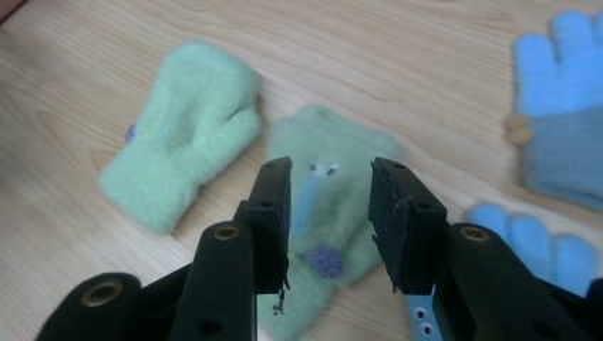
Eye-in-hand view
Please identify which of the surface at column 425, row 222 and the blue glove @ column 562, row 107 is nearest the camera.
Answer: The surface at column 425, row 222.
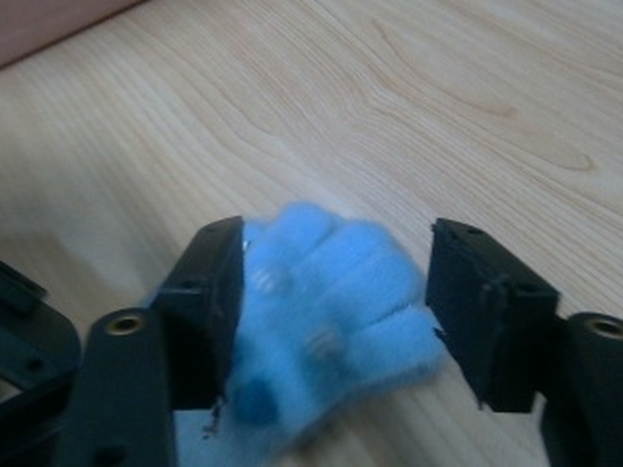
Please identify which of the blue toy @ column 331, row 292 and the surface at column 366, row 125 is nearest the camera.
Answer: The blue toy @ column 331, row 292.
